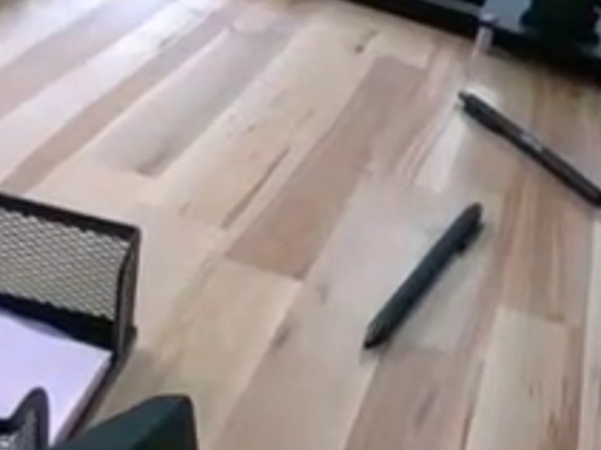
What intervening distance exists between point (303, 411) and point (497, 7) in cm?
47.8

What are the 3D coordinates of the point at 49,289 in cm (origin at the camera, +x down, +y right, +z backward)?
(2.5, -9.2, -36.6)

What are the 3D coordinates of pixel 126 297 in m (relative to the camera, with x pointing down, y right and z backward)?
(0.027, -0.061, -0.350)

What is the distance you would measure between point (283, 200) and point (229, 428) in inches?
6.56

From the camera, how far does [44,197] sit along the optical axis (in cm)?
45.3

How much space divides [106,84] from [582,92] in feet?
1.15

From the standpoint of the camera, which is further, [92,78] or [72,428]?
[92,78]

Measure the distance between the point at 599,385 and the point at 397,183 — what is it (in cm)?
17.5

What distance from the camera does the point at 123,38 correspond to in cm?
61.8

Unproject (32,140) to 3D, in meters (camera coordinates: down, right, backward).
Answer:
(-0.041, -0.131, -0.493)

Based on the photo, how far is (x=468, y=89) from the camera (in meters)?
0.65

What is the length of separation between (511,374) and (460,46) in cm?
38.6

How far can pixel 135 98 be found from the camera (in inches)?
21.72

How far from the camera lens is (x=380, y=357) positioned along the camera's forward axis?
1.280ft

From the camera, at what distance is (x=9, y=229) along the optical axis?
1.174ft

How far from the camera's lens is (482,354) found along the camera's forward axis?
40.2cm

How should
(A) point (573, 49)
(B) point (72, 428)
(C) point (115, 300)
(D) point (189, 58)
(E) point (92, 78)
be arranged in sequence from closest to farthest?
(B) point (72, 428)
(C) point (115, 300)
(E) point (92, 78)
(D) point (189, 58)
(A) point (573, 49)

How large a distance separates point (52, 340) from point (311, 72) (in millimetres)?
329

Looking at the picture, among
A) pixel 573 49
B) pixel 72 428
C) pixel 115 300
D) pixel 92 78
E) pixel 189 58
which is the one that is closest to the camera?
pixel 72 428

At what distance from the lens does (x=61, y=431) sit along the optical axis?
12.47 inches

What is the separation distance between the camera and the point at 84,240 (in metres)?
0.35

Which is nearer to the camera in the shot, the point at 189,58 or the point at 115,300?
the point at 115,300
